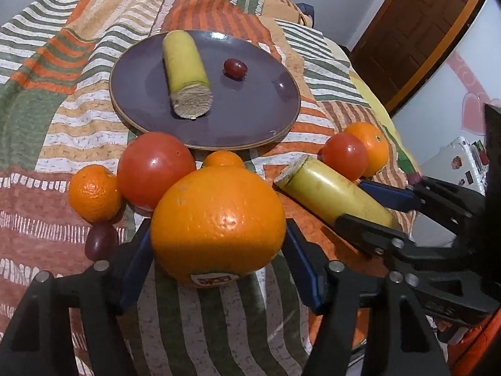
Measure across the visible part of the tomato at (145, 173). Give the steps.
Physical size ≈ 4.8 cm
Opposite edges: (122, 196), (179, 140)
Apparent size = √((179 − 122)² + (196 − 140)²) = 80 px
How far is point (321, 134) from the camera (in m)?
0.216
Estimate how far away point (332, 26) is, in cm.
152.2
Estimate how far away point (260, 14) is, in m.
0.404
